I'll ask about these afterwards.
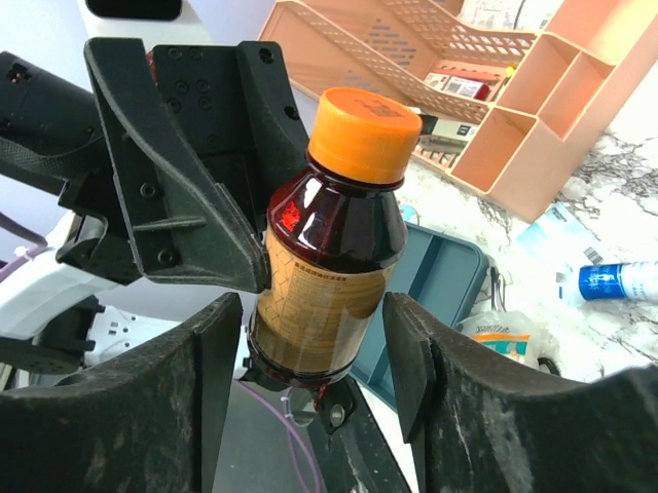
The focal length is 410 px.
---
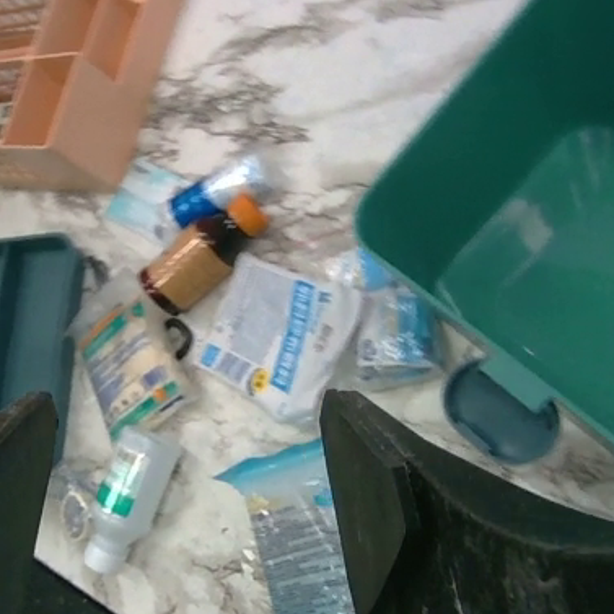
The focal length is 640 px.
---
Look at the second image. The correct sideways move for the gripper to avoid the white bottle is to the right.
